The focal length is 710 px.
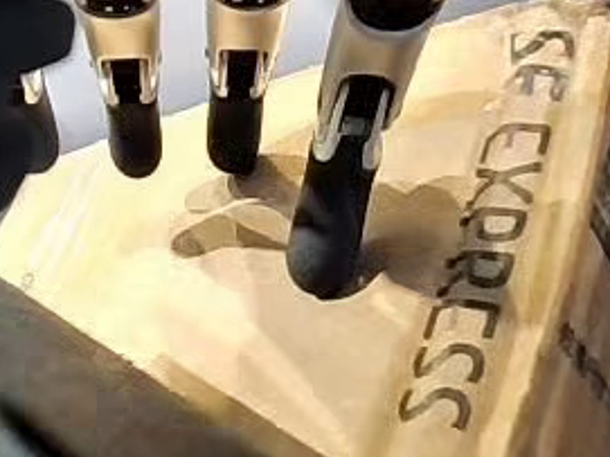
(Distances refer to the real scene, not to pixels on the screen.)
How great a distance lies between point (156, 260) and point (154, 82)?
46mm

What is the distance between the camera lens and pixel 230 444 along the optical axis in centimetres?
10.0

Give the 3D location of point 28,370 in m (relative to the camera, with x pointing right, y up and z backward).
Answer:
(-0.048, -0.024, -0.117)

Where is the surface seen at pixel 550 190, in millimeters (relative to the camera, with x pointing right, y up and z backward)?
(42, 6, -132)

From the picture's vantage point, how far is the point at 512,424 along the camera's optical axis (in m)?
0.106

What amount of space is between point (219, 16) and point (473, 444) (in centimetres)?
9.0

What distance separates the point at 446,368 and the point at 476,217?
3.1cm

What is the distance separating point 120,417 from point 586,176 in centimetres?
8.9

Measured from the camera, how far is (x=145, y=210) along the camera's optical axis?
19.2 cm

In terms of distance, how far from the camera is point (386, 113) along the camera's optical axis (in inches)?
5.10

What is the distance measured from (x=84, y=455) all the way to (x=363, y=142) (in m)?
0.071

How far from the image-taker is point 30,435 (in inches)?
4.03

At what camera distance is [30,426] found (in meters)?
0.104

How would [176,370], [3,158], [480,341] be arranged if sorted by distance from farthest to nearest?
1. [176,370]
2. [480,341]
3. [3,158]

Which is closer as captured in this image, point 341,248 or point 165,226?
point 341,248

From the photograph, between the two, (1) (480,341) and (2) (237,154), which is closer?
(1) (480,341)

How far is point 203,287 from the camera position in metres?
0.160

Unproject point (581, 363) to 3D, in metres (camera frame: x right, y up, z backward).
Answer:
(0.043, -0.022, -0.119)

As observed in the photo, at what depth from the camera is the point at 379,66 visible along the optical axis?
123 mm

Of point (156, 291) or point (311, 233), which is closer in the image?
point (311, 233)

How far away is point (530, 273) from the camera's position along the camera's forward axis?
121 millimetres

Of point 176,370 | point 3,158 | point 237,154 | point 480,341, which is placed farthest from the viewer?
point 237,154
